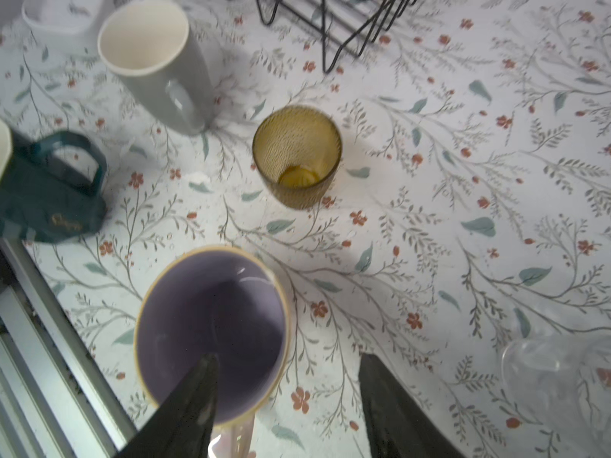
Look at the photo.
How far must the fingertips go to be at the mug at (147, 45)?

29.9 cm.

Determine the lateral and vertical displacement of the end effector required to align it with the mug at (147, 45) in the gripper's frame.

Left by 14.0 cm, up by 12.2 cm.

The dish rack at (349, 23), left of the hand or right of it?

Right.

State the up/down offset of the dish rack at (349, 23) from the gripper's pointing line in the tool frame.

Up by 16.1 cm.

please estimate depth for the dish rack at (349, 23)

35.0 cm.

